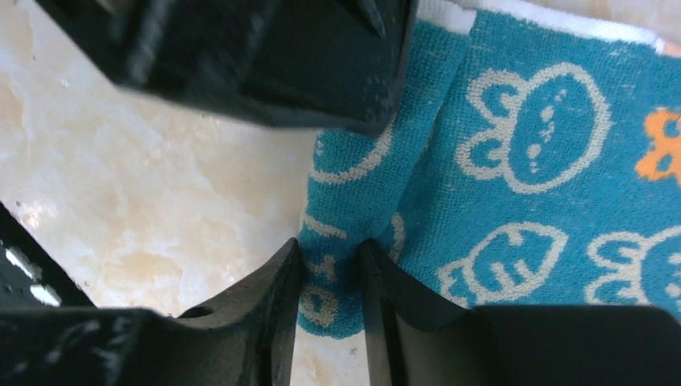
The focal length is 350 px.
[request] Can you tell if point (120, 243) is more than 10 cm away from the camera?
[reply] yes
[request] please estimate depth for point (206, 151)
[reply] roughly 13.3 cm
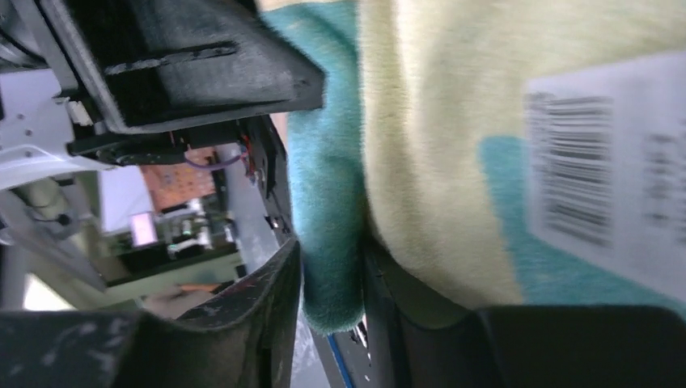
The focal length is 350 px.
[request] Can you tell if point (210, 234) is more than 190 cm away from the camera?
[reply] yes
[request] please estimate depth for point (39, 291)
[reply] roughly 365.3 cm
